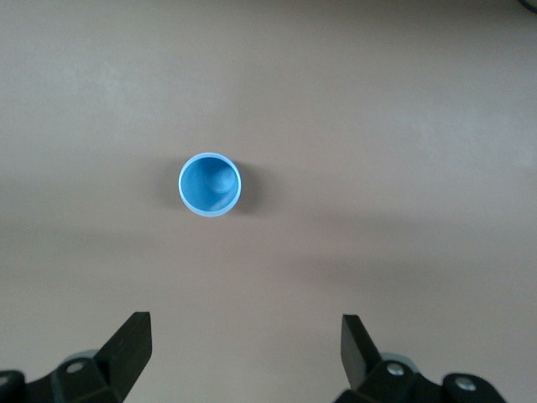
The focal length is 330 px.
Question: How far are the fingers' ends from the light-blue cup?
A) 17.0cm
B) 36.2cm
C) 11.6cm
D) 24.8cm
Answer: B

